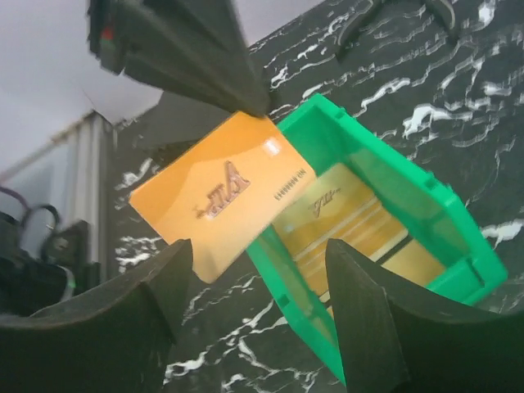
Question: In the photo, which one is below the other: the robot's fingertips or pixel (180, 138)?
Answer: the robot's fingertips

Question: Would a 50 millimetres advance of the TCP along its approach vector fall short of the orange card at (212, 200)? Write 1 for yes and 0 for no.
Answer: 0

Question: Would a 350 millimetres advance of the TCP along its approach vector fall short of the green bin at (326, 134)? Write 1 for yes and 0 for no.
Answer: 0

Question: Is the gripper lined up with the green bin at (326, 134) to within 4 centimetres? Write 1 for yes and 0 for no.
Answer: 0

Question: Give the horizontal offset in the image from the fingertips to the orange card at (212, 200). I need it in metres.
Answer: left 0.016 metres

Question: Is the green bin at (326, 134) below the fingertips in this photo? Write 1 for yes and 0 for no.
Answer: 0

